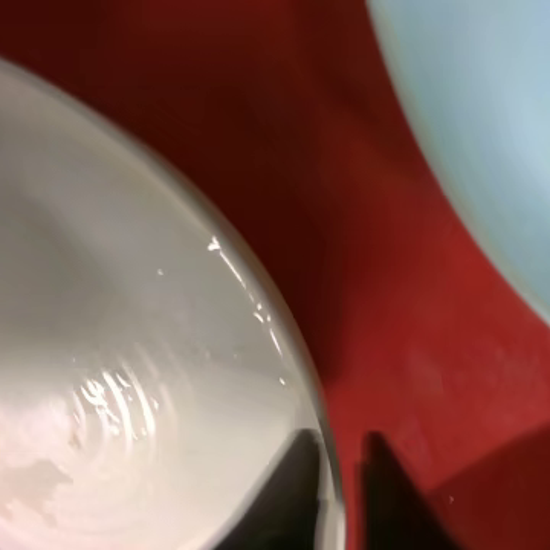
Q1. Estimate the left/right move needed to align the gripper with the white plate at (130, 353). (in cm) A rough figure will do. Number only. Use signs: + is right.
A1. -5

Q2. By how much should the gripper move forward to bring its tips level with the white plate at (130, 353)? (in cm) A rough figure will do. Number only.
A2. 3

